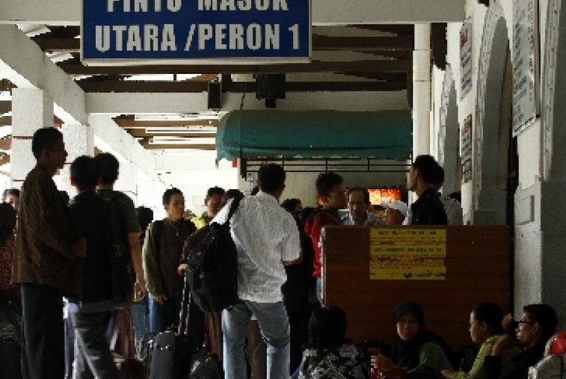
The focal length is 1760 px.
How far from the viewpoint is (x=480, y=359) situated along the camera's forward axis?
8.63 metres

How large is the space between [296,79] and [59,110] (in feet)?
17.8

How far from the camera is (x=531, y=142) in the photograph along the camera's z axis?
34.1 feet

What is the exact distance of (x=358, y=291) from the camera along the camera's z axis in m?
10.3

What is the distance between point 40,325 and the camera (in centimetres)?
936

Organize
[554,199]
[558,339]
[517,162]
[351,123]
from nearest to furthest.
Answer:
[558,339] → [554,199] → [517,162] → [351,123]

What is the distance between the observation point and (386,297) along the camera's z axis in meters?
10.3

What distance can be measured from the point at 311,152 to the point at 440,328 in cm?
1186

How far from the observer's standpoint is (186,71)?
21.8 m

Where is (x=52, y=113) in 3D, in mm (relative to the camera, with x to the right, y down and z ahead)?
(-2560, -848, 19587)

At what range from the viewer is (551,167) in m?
9.65

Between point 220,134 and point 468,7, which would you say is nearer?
point 468,7

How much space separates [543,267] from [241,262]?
5.98ft

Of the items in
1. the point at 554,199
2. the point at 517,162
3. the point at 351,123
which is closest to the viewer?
the point at 554,199

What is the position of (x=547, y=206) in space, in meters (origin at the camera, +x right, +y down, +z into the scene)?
(1.46, 0.09, 9.71)

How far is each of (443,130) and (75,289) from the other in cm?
833

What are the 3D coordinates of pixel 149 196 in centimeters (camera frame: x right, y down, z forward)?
(-332, 17, 4398)

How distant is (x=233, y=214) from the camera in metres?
10.5

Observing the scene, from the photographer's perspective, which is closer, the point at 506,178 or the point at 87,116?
the point at 506,178

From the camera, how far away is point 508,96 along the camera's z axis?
43.6 ft

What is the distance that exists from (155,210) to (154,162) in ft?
12.9

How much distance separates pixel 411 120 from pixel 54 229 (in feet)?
42.9

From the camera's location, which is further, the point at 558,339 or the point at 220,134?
the point at 220,134
